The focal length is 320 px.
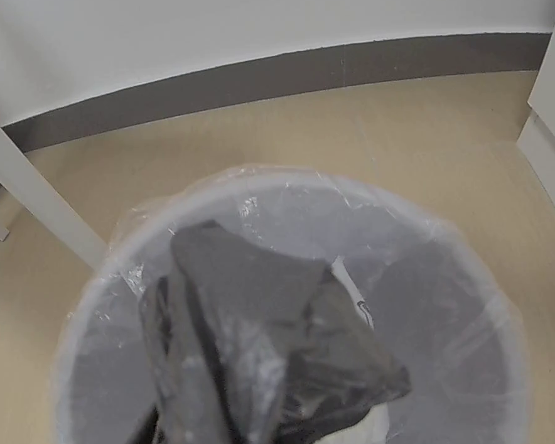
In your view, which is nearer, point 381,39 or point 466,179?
point 466,179

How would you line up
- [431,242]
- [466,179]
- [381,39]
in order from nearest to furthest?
[431,242] → [466,179] → [381,39]

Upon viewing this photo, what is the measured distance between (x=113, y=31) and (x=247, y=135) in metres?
0.311

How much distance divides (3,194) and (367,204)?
787mm

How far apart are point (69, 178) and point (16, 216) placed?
14.4 centimetres

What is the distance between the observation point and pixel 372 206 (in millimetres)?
183

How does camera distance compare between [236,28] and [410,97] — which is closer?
[236,28]

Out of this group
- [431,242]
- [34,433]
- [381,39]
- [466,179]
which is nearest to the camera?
[431,242]

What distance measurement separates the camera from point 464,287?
0.158 metres

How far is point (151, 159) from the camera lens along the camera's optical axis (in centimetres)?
57.6

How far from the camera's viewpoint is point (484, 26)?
52.9 cm

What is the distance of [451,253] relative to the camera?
6.47 inches

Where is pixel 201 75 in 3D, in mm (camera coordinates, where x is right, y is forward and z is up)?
(-136, 569, 278)

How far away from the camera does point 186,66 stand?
55.2 cm

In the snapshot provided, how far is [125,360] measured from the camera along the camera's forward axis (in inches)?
6.73

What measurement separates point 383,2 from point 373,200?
490 mm

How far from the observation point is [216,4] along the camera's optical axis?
464mm

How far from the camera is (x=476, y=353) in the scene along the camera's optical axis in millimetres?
149

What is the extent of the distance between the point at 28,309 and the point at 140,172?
31.5 cm

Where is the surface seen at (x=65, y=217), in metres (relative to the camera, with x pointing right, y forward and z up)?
(-0.196, 0.261, 0.002)

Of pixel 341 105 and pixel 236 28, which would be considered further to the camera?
pixel 341 105

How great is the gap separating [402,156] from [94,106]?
60.2cm

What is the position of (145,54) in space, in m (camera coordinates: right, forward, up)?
(-0.233, 0.519, 0.310)
